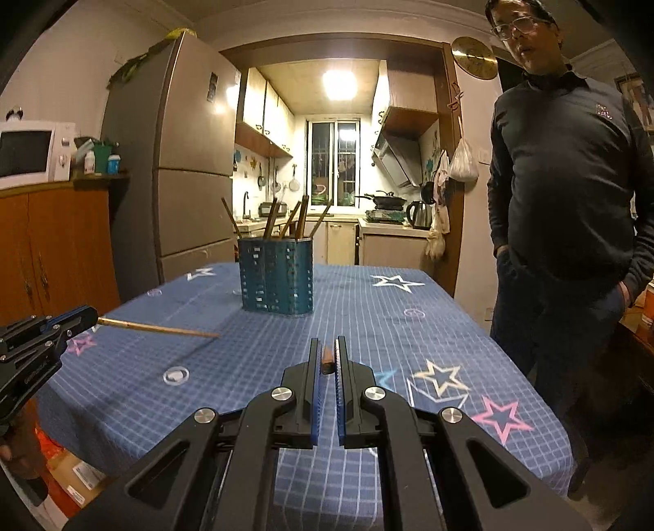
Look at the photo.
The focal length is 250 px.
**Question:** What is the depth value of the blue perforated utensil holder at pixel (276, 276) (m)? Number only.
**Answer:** 0.44

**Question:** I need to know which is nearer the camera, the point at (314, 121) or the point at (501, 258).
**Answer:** point at (501, 258)

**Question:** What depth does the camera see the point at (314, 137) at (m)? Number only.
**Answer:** 3.31

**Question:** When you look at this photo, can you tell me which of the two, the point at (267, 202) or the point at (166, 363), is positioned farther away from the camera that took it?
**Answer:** point at (267, 202)

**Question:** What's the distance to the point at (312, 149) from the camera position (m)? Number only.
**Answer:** 3.37

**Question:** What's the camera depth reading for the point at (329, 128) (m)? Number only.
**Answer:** 3.25

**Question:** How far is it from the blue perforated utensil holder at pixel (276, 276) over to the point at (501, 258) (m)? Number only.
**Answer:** 0.56

